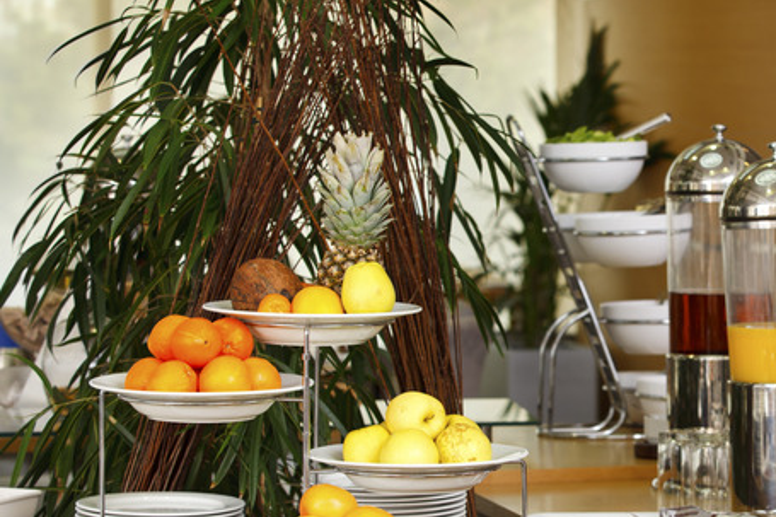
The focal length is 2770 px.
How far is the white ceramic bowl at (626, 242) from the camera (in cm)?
510.6
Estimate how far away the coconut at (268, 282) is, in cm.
370.1
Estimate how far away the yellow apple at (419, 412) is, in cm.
357.5
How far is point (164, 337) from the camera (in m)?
3.605
